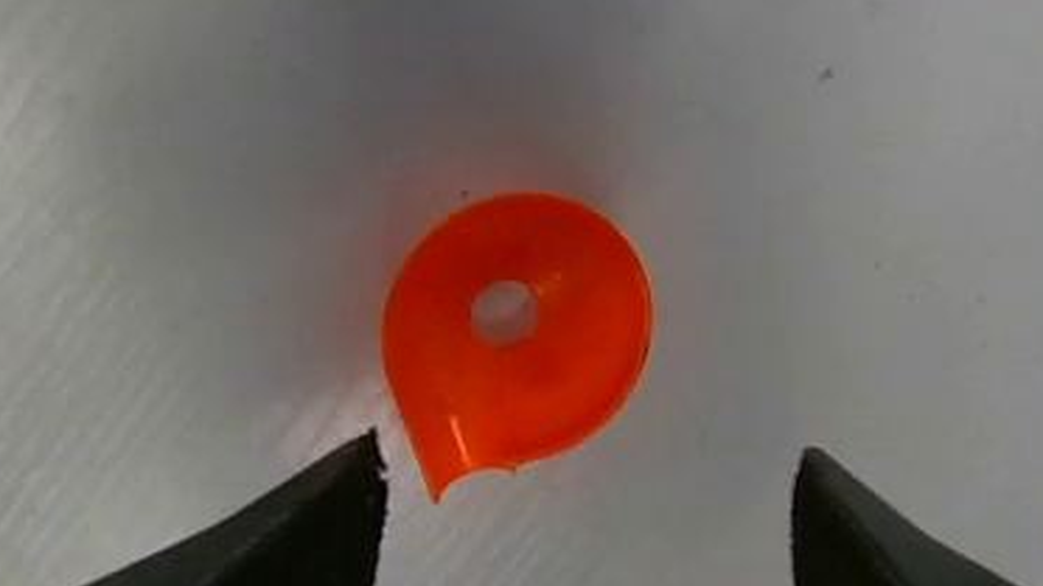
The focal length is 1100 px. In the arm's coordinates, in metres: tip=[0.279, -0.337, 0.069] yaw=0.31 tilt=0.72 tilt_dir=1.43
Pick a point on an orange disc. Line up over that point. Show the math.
Orange disc: pixel (520, 312)
Going straight down, the gripper lands at: (492, 366)
Offset right in the image ≈ 0.006 m
Offset up in the image ≈ 0.009 m
Image right, in the arm's axes = (cos(yaw), sin(yaw)) = (cos(0.31), sin(0.31)) = (0.952, 0.305)
Image up, in the arm's axes = (-sin(yaw), cos(yaw)) = (-0.305, 0.952)
Move = offset right × image right + offset up × image up = 0.006 × (0.952, 0.305) + 0.009 × (-0.305, 0.952) = (0.003, 0.010) m
New position = tip + move = (0.279, -0.337) + (0.003, 0.010) = (0.282, -0.327) m
Distance to move = √(0.003² + 0.010²) = 0.010 m
Lined up already (within 0.02 m)? 0.010 < 0.02, so yes
